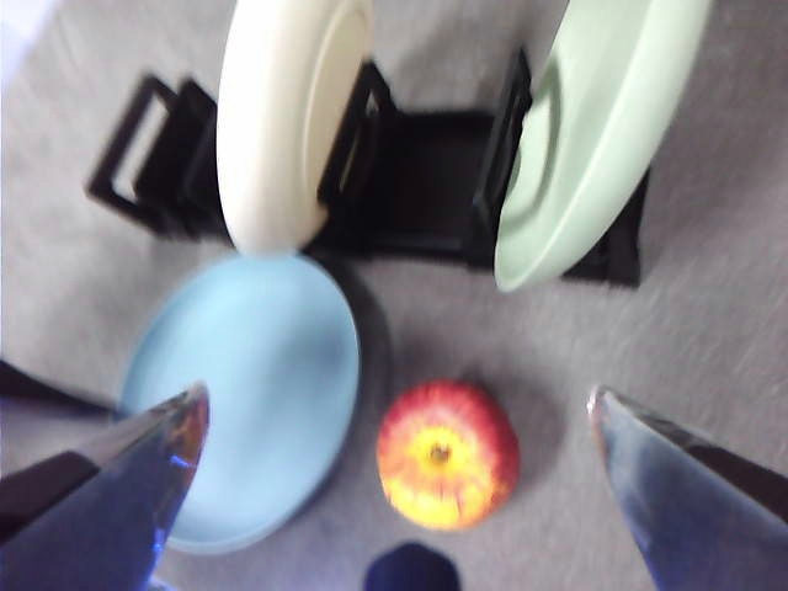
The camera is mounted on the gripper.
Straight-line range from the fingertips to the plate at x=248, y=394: 27.9 centimetres.
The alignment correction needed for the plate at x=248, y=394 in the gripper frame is 10.8 centimetres to the left and 13.3 centimetres down.
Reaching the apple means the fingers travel 2.0 centimetres to the right, 9.2 centimetres down and 9.9 centimetres forward.
